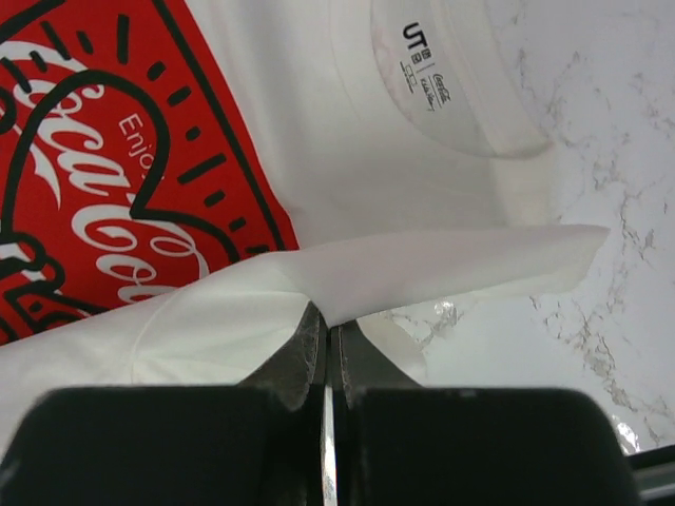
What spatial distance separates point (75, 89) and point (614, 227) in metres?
0.35

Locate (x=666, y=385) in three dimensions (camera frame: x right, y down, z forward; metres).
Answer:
(0.243, 0.097, 0.300)

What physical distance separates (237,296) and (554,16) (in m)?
0.23

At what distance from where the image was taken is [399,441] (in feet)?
0.10

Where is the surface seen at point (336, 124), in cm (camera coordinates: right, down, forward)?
(0.1, -7.8, 25.0)

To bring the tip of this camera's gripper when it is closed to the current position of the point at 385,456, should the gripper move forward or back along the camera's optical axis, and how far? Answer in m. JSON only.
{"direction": "back", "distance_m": 0.118}

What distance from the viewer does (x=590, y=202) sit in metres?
0.26

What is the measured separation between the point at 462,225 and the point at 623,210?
0.340 ft

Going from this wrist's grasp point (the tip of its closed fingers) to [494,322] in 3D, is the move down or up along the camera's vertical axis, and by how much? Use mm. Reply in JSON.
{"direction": "down", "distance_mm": 27}

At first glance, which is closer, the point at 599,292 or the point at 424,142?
the point at 424,142

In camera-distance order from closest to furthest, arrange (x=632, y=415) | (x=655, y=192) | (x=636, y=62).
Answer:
(x=636, y=62), (x=655, y=192), (x=632, y=415)

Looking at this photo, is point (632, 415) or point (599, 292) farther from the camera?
point (632, 415)

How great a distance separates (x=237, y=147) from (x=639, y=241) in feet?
0.88

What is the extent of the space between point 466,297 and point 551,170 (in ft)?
0.32

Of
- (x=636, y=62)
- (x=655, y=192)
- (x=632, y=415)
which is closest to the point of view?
(x=636, y=62)

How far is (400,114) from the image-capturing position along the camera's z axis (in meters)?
0.25

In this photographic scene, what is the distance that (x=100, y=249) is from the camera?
275 mm

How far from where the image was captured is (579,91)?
9.55 inches

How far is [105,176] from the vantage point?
0.26m

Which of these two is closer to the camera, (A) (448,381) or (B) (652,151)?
(B) (652,151)

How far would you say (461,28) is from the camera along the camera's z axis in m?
0.23

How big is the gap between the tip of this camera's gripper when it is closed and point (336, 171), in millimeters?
131

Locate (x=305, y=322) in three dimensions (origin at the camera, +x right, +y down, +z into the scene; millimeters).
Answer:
(-9, 20, 121)

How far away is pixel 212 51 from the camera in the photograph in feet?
0.79

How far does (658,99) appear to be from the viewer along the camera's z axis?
24.3 centimetres

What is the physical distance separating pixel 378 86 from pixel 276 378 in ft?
0.68

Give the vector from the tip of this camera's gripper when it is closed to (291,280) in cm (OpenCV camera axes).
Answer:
(-1.4, -1.1, 0.1)
